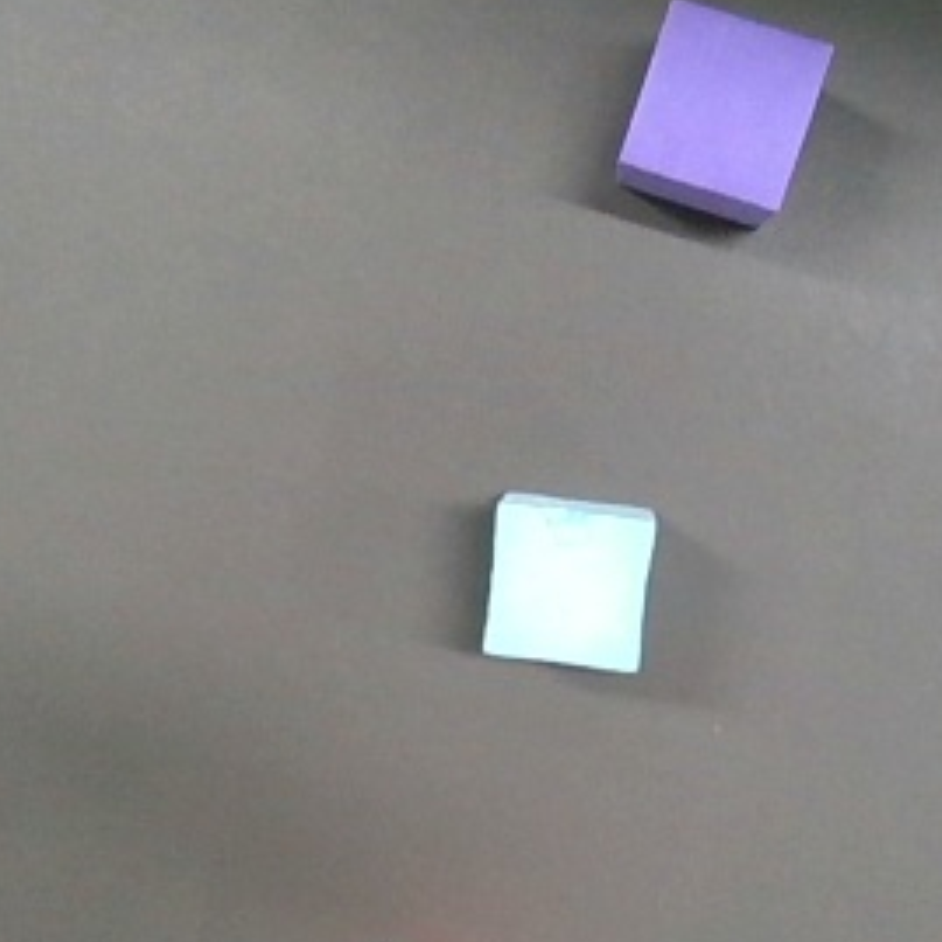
In the camera image, which way should you move to go from the purple block seen at (733, 85) toward the light blue matte cube seen at (569, 579), left or right?
[A] left [B] right
[A]
If rows were numbered upward starting from the bottom edge, which of the light blue matte cube seen at (569, 579) or the purple block seen at (733, 85) would be in a lower-numbered row?
[A] the light blue matte cube [B] the purple block
[A]
If the purple block seen at (733, 85) were nudged slightly to the left in the image, would the gap between it and the light blue matte cube seen at (569, 579) in the photo shrink?
[A] no [B] yes
[B]
